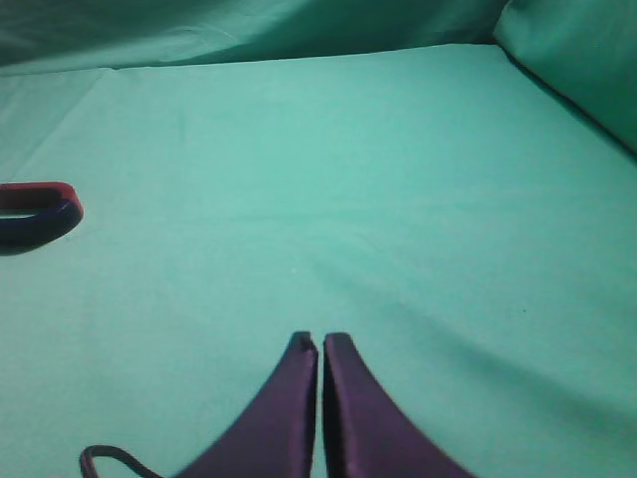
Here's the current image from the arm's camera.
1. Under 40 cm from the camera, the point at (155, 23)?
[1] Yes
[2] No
[2]
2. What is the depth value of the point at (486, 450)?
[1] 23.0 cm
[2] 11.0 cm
[1]
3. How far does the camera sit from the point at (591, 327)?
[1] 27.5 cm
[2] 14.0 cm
[1]
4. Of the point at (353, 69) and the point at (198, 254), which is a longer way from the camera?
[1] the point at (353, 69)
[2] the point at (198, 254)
[1]
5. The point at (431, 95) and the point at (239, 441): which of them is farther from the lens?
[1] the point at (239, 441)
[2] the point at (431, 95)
[2]
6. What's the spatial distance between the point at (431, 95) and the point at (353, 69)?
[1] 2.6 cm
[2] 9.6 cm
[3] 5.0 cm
[2]
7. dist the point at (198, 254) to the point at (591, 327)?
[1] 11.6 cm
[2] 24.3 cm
[2]
